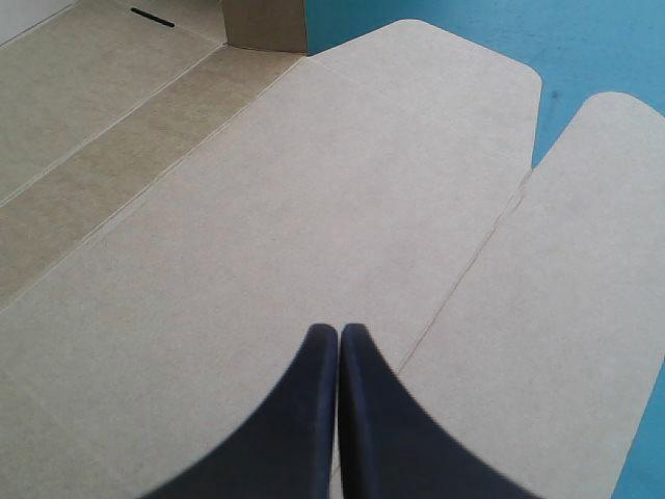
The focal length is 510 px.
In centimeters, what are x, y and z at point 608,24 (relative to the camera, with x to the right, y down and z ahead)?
(22.4, -16.3, 42.0)

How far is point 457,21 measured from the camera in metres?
0.439

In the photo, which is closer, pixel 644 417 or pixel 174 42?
pixel 644 417

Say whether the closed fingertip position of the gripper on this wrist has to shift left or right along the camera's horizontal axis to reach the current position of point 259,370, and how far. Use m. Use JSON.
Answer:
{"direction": "left", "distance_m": 0.038}

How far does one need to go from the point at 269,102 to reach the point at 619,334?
27.4cm

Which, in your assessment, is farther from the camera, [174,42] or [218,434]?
[174,42]

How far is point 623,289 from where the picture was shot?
0.899 ft

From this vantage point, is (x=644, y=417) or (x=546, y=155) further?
(x=546, y=155)

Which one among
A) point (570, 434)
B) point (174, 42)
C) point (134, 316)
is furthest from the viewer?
point (174, 42)

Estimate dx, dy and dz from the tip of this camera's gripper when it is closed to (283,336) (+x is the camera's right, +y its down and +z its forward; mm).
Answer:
(-27, 26, 147)

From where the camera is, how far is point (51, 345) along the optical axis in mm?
276

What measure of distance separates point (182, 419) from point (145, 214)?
0.448 ft

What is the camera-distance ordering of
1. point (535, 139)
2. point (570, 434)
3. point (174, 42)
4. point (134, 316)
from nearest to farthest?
point (570, 434) < point (134, 316) < point (535, 139) < point (174, 42)

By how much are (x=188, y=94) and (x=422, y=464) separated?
0.381 meters

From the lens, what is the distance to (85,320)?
28.3cm

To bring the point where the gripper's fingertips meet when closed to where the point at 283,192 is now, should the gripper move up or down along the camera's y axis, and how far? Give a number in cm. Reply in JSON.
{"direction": "up", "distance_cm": 5.3}

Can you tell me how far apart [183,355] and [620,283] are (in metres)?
0.234

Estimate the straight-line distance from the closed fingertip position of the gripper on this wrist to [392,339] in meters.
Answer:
0.148

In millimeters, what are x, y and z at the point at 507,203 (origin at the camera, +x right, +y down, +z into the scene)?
(108, -14, 315)

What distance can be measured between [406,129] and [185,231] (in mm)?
166

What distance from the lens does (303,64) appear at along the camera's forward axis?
41.7 centimetres

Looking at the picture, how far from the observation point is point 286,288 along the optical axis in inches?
11.31

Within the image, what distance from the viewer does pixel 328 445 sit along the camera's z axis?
7.4 centimetres

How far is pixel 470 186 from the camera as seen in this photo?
32.6cm

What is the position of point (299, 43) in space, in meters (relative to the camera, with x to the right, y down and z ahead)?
(-0.025, -0.144, 0.408)

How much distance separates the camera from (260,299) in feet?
0.930

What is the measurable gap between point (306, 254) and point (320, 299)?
0.106ft
